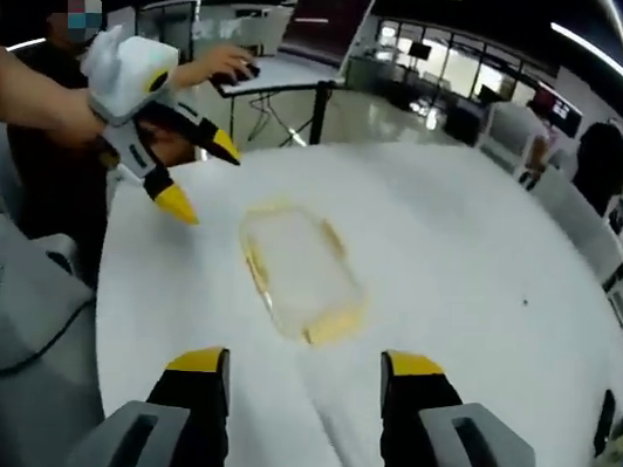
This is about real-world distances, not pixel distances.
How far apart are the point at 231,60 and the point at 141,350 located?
0.49 metres

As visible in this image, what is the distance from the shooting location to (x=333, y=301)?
26.0cm

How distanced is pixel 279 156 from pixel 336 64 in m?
0.24

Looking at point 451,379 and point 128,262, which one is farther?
point 128,262

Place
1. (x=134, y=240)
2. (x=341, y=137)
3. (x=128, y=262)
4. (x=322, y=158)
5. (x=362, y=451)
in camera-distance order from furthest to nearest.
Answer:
(x=341, y=137), (x=322, y=158), (x=134, y=240), (x=128, y=262), (x=362, y=451)

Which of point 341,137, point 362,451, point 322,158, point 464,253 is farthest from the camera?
point 341,137

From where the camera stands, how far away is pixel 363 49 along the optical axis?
4.18 m

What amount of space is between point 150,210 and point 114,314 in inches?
6.93

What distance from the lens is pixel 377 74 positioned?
4.14 metres

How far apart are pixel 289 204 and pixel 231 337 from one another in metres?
0.21

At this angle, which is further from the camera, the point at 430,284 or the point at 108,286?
the point at 430,284

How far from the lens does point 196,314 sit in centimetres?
22.6

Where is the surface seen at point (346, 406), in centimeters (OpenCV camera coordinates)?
(3.3, 15.6, 18.4)

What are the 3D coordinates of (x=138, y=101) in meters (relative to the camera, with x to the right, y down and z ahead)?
(-0.143, -0.114, 0.149)

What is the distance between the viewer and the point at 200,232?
12.01 inches

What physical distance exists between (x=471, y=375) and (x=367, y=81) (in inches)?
207.20

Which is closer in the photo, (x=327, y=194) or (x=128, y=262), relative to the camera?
(x=128, y=262)

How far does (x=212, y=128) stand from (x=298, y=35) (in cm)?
52.6

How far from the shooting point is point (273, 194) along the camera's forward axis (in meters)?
0.38

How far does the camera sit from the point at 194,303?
0.23 meters

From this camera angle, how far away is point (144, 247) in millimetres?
272

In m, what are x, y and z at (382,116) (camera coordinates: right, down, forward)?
(1.088, -1.786, 3.379)

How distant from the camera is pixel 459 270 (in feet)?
1.06
